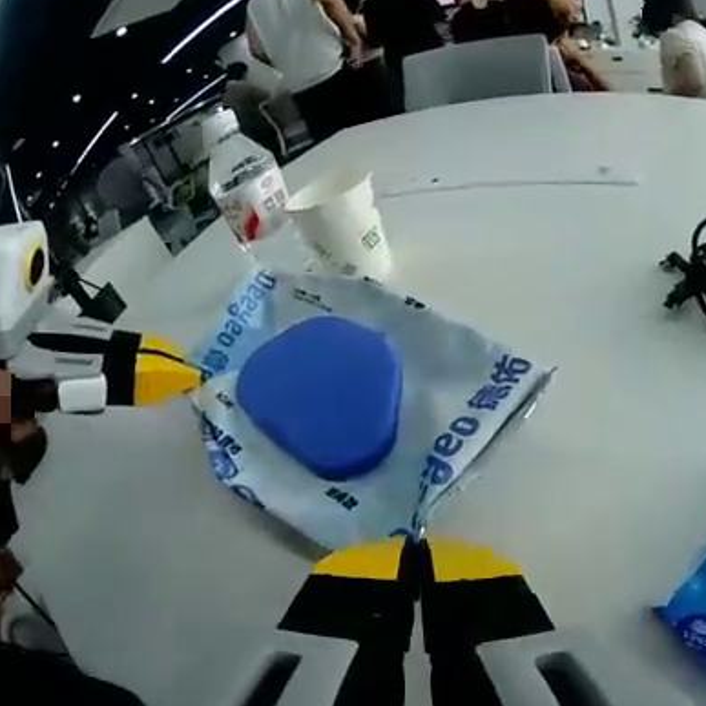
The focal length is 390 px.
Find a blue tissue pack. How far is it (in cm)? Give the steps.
Position in the image: (321, 387)
Edge pixels: (278, 446), (386, 337)
Apparent span = sqrt((386 - 278)**2 + (446 - 337)**2) = 153 px
Real span ~ 8.1 cm
Depth = focal length * real span / apparent span = 390 * 8.1 / 153 = 20.6 cm
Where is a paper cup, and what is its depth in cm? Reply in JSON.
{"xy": [332, 212], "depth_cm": 26.8}
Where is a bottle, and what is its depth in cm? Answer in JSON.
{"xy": [249, 186], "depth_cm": 27.2}
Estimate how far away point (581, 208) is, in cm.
30.8
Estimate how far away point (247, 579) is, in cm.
16.7
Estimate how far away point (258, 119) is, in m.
2.470
